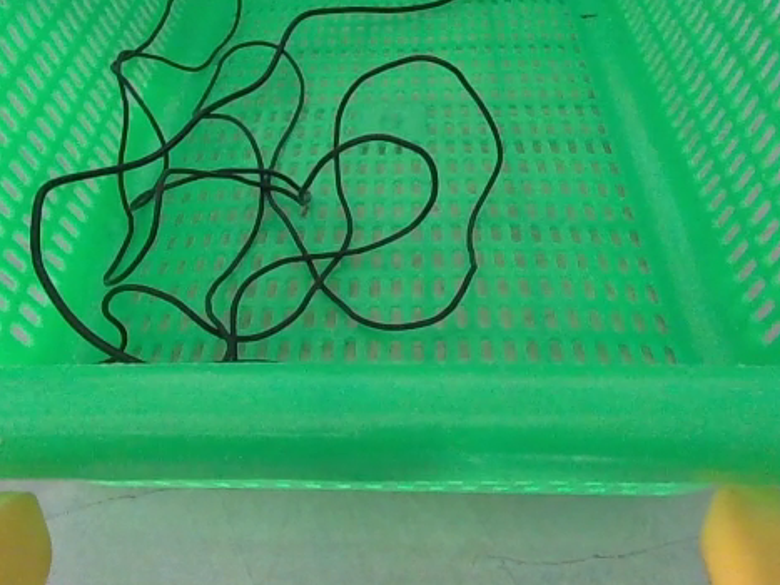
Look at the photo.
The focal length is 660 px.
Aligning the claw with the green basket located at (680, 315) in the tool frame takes 92 millimetres to the right and 23 millimetres down.
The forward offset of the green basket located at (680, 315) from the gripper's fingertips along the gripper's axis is 101 millimetres.
